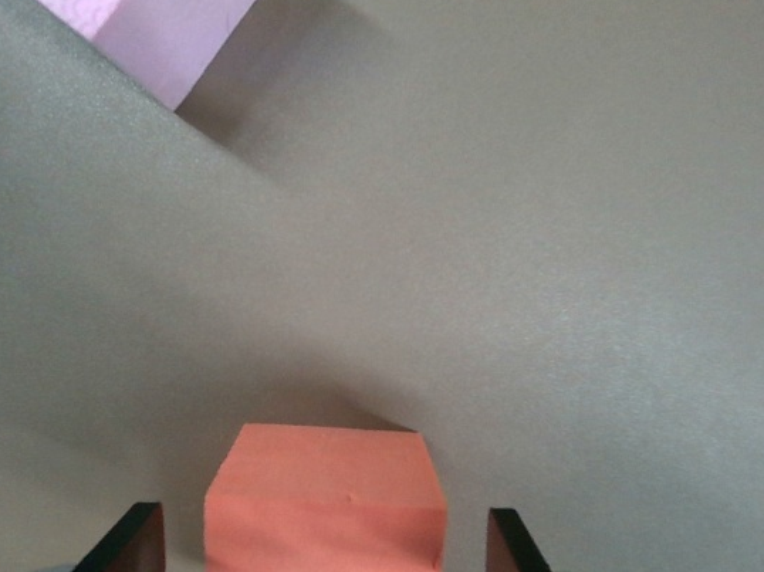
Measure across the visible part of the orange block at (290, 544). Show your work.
Actual size ≈ 5.9 cm
Opposite edges: (205, 542), (443, 549)
Size in pixels = sqrt((443 - 205)^2 + (549 - 542)^2) = 238 px
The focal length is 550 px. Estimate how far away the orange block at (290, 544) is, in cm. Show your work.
Distance = focal length * actual size / size in pixels = 550 * 5.9 / 238 = 13.6 cm
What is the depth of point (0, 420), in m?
0.190
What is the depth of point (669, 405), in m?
0.197
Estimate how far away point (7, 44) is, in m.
0.172
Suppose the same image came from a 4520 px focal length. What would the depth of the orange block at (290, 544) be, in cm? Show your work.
Distance = focal length * actual size / size in pixels = 4520 * 5.9 / 238 = 112.1 cm
